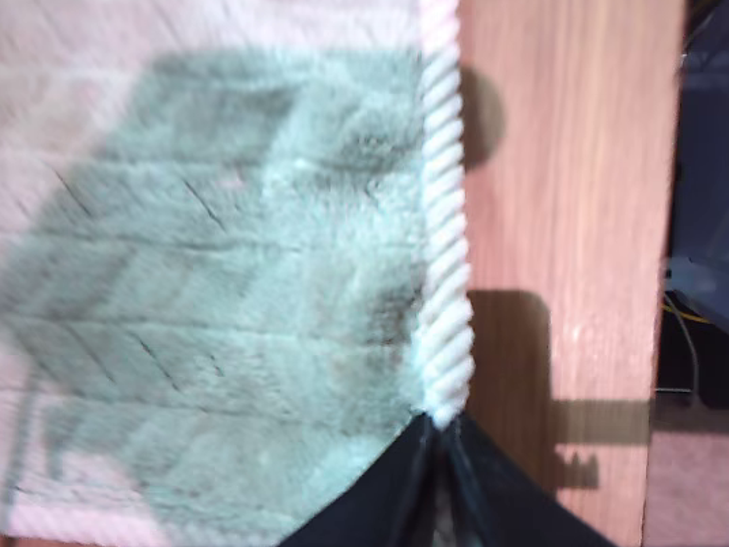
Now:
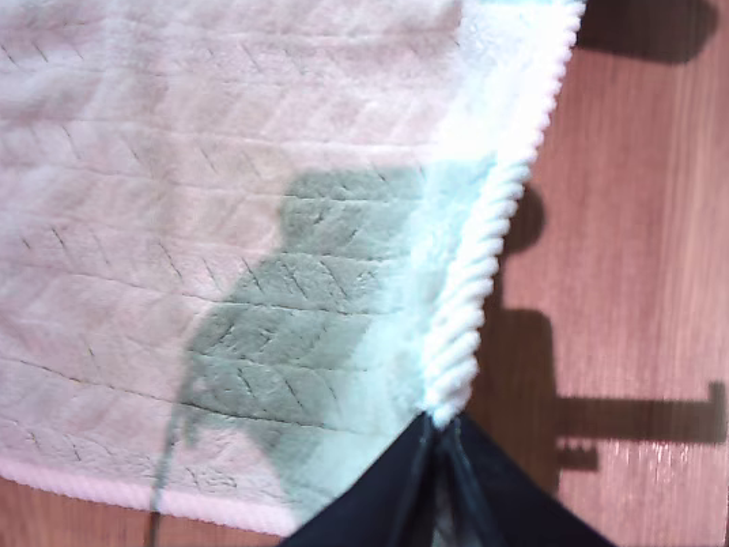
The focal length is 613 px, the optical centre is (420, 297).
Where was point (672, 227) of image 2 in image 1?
[578, 86]
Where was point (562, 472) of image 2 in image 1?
hidden
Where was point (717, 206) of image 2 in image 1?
[634, 51]
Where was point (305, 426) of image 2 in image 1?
[116, 398]
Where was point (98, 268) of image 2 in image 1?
out of view
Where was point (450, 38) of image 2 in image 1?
out of view
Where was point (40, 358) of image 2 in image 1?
out of view
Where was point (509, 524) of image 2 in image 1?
on the gripper
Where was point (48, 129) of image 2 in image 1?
out of view
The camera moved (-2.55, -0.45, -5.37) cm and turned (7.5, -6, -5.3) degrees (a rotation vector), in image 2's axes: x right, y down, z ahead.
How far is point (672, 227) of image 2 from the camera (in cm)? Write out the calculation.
Match in image 1: (578, 86)
Lens distortion: small
Corrected for the turn = (578, 86) rotated by (-7.5, 6, 5.3) degrees = (657, 185)
Parallax in y = 185 - 227 = -42 px
Pixels from centre = 185 - 297 = -112 px
Depth = (focal length * move down - pixels from centre * move ahead) / parallax = (613 * (-0.45) - (-112) * (-5.37)) / (-42) = (-275.85 - 601.44) / (-42) = -877.29 / (-42) = 20.9 cm
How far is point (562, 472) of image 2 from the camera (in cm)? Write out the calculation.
Match in image 1: hidden, so can't triangulate
Depth: about 21.3 cm
